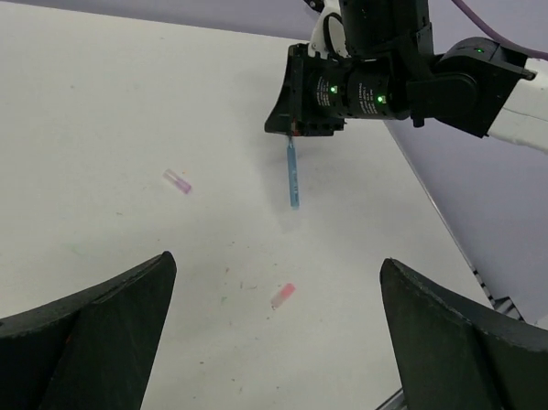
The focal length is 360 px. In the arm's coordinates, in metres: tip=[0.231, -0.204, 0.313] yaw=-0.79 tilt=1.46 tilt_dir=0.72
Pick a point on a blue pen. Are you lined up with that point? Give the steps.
Blue pen: pixel (296, 192)
Where the gripper would land, going straight down: (143, 372)
Gap right in the picture ≈ 0.165 m
Gap up in the picture ≈ 0.281 m
Picture right, in the arm's axes = (cos(yaw), sin(yaw)) = (cos(-0.79), sin(-0.79)) = (0.704, -0.710)
Picture up, in the arm's axes = (-sin(yaw), cos(yaw)) = (0.710, 0.704)
Move = gap right × picture right + gap up × picture up = 0.165 × (0.704, -0.710) + 0.281 × (0.710, 0.704) = (0.316, 0.081) m
Goal = tip + move = (0.231, -0.204) + (0.316, 0.081) = (0.547, -0.123) m
Distance to move = √(0.316² + 0.081²) = 0.326 m
Lined up (within 0.02 m)? 0.326 ≥ 0.02, so no
